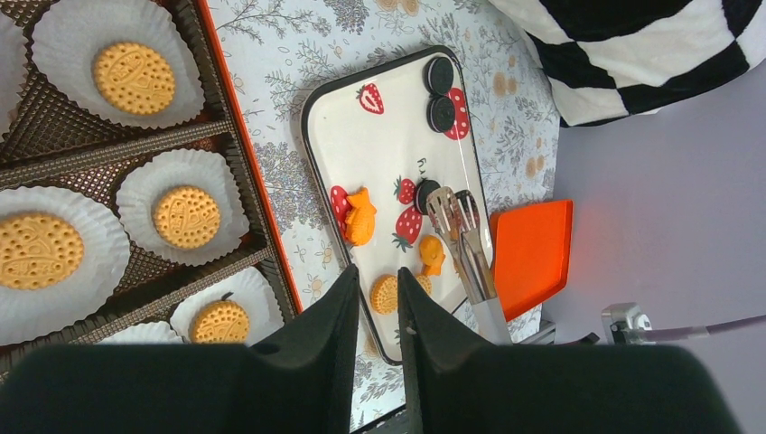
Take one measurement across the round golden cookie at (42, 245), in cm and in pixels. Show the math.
Real size ~ 4.7 cm
Opposite edges: (42, 213), (42, 287)
Size in pixels = 287 - 213 = 74 px
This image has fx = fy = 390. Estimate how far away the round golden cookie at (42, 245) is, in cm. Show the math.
Depth = focal length * real size / size in pixels = 390 * 4.7 / 74 = 24.8 cm
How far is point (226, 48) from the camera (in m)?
0.32
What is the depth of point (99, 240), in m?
0.26
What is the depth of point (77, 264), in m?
0.25
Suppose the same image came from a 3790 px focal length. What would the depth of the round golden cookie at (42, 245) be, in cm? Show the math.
Depth = focal length * real size / size in pixels = 3790 * 4.7 / 74 = 240.7 cm
